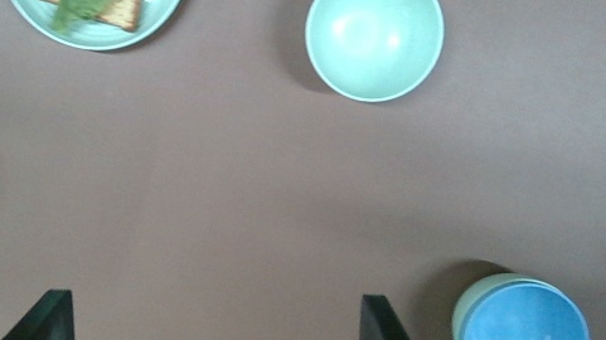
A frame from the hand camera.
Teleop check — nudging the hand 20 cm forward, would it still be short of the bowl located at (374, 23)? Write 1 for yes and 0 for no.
1
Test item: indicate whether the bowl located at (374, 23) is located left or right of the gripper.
right
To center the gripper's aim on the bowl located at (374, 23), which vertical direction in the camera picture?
up
